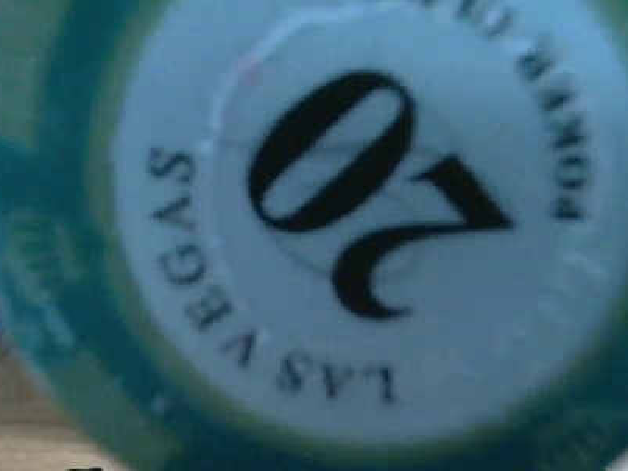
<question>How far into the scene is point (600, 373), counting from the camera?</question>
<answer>Approximately 3.1 centimeters.</answer>
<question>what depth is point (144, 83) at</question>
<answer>Approximately 2.8 centimeters.</answer>
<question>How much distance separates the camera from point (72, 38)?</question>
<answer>Approximately 2.8 centimeters.</answer>
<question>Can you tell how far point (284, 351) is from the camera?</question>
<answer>Approximately 3.0 centimeters.</answer>
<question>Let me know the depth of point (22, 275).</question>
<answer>Approximately 3.0 centimeters.</answer>
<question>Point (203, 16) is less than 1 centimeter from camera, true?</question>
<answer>No.</answer>
